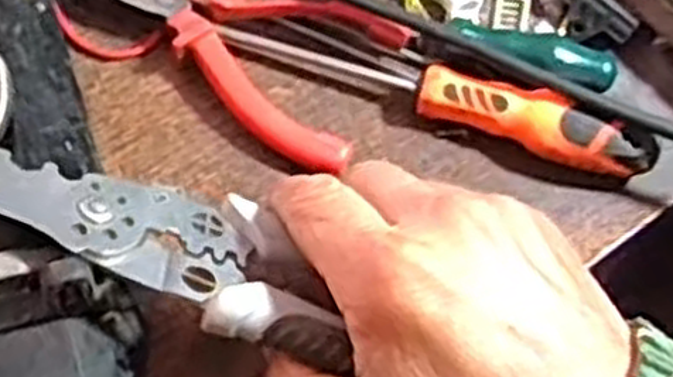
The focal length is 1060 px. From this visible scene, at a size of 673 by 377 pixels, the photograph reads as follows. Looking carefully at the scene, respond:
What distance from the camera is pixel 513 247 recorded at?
0.308 meters

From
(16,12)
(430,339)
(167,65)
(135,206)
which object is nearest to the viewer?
(430,339)

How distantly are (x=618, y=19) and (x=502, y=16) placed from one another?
48 mm

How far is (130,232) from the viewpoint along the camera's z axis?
32.0 cm

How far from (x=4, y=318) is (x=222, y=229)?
0.073m

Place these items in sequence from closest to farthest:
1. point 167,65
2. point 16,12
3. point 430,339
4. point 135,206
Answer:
point 430,339, point 135,206, point 16,12, point 167,65

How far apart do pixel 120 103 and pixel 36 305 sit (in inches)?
4.93

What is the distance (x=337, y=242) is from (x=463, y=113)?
0.417 ft

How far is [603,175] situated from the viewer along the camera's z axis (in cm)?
42.1

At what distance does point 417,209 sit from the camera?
1.036 ft

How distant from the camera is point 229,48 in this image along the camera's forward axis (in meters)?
0.428

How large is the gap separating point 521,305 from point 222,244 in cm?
9.5

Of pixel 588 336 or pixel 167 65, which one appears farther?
pixel 167 65

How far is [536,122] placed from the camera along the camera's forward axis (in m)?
0.408

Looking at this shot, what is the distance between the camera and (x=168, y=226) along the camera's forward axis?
329mm

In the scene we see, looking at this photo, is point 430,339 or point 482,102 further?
point 482,102

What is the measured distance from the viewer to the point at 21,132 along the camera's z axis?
1.138 feet

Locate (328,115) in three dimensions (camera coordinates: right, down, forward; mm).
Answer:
(-3, -30, 426)

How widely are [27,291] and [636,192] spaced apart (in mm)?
242

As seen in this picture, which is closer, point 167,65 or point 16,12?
point 16,12

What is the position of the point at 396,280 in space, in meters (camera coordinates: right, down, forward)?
(0.016, 0.025, 0.290)

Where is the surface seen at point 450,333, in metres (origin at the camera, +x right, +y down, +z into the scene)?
(0.031, 0.040, 0.291)

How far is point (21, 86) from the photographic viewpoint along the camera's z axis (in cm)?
36.0
